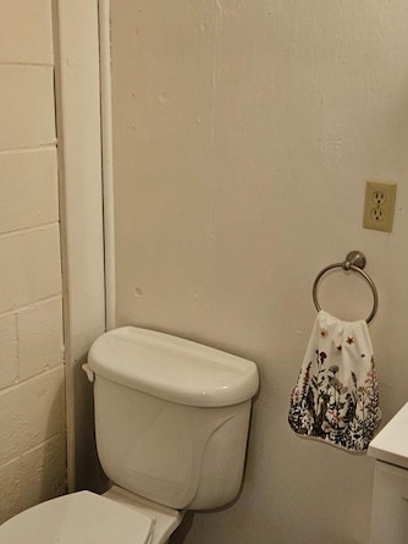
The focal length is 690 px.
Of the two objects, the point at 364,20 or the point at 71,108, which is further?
the point at 71,108

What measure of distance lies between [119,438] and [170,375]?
255 millimetres

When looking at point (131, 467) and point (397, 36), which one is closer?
point (397, 36)

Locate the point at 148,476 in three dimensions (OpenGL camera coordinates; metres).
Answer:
(-0.15, -0.55, -1.89)

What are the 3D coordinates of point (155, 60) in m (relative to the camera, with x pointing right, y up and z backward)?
(-0.13, 0.57, -1.86)

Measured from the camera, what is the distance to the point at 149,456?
187cm

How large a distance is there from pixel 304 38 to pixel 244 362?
844mm

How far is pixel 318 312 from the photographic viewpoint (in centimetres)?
173

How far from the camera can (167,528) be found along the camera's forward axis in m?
1.85

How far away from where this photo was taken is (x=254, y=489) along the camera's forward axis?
1.98 metres

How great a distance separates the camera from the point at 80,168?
1.94m

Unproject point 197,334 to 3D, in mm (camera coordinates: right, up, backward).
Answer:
(-18, -177, -1992)

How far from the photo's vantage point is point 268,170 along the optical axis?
5.75 feet

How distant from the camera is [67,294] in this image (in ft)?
6.52

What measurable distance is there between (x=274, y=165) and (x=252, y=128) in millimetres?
111

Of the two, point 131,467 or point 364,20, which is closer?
point 364,20

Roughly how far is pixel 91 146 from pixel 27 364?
2.07 ft

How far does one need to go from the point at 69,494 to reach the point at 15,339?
1.57 ft

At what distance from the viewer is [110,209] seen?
6.71ft

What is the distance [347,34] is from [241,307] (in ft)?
2.47

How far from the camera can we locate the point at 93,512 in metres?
1.77
